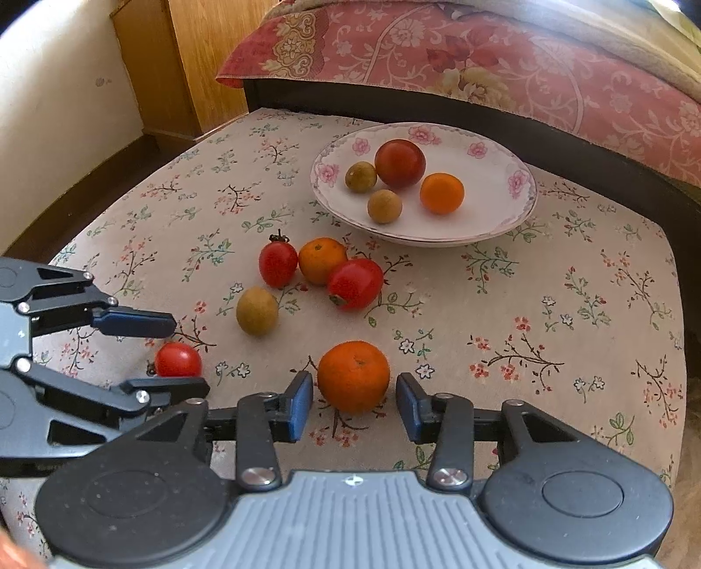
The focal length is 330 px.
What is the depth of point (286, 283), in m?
0.217
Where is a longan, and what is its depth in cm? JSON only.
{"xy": [257, 311], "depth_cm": 18.1}
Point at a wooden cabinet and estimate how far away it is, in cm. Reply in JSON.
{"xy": [193, 66], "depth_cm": 57.5}
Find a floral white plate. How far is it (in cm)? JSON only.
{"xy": [508, 219], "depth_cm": 20.4}
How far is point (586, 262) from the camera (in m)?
0.205
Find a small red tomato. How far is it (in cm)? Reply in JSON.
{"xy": [178, 360], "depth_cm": 16.3}
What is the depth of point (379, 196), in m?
0.221
